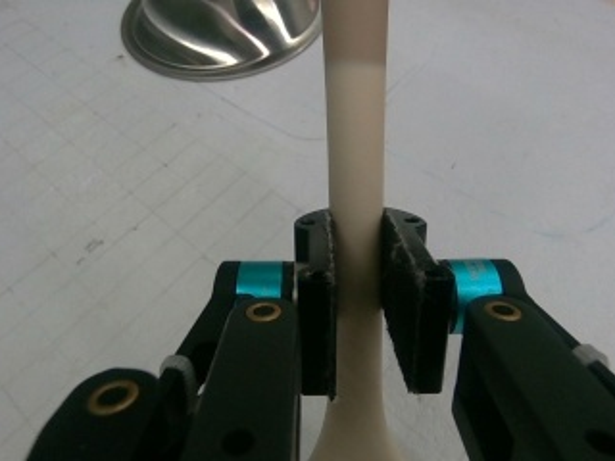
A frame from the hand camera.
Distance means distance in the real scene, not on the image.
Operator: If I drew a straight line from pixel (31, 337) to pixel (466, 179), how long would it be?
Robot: Approx. 8.5 in.
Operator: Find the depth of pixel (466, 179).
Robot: Approx. 8.4 in.
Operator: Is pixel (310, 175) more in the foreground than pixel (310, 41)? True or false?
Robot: True.
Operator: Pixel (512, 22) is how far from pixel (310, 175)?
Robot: Approx. 7.3 in.
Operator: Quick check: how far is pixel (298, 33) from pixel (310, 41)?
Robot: Approx. 0.4 in.
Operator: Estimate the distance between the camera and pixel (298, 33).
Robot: Approx. 10.8 in.
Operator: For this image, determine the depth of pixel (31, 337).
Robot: Approx. 7.2 in.
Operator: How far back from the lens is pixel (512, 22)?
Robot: Approx. 10.9 in.
